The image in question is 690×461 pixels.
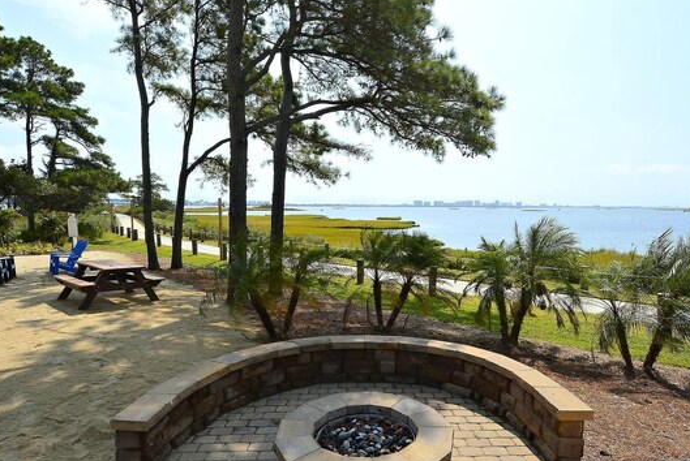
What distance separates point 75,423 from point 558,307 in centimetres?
606

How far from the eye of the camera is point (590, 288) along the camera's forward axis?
17.0ft

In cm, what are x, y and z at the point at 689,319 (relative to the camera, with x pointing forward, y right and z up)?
(435, 406, -105)

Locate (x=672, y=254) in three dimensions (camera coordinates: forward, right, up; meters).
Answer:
(4.78, 4.20, -0.31)

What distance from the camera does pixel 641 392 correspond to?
405 cm

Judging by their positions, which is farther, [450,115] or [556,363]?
[450,115]

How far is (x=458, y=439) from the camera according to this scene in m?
3.14

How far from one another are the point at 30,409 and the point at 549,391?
172 inches

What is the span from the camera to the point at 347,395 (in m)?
3.26

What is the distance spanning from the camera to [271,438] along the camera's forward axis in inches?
126

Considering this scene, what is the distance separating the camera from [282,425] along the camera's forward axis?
274cm

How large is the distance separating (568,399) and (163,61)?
13.6 meters

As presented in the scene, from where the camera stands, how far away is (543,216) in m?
5.87

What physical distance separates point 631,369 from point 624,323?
650mm

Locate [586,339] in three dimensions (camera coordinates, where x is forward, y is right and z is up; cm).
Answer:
(629, 405, -183)

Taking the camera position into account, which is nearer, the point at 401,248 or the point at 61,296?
the point at 401,248

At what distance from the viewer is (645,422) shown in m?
3.32

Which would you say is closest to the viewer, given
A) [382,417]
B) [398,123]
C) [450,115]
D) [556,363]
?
[382,417]

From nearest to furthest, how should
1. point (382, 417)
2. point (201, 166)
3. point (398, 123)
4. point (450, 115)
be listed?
point (382, 417) < point (450, 115) < point (398, 123) < point (201, 166)

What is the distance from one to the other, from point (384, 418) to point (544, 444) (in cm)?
124

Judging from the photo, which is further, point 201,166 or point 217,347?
point 201,166

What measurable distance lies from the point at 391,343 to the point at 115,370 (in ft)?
9.86

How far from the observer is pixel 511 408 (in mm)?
3351
